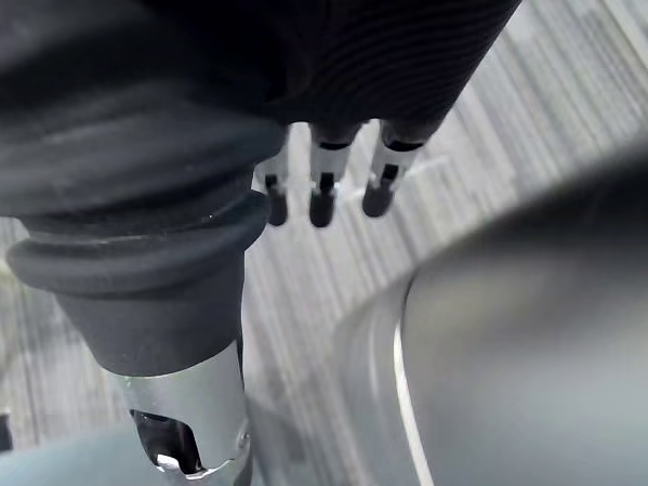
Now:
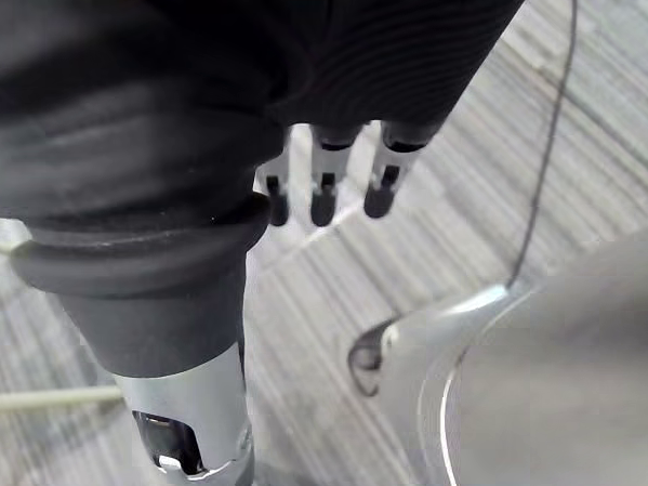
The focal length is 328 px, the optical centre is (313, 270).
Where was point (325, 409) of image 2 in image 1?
[326, 368]
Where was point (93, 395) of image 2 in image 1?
hidden
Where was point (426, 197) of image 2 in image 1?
[491, 179]
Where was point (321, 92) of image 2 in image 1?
on the gripper
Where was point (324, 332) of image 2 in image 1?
[344, 292]
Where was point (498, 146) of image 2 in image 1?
[584, 143]
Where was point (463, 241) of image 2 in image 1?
hidden
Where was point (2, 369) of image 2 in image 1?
hidden
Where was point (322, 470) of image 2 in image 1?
[308, 425]
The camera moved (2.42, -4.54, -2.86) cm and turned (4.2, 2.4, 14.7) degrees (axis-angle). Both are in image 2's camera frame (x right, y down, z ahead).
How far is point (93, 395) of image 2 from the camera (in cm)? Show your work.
Match in image 1: hidden, so can't triangulate
Estimated depth: about 59.9 cm
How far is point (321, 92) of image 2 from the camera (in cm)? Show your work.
Match in image 1: it moves with the camera, so can't triangulate
Estimated depth: about 6.9 cm
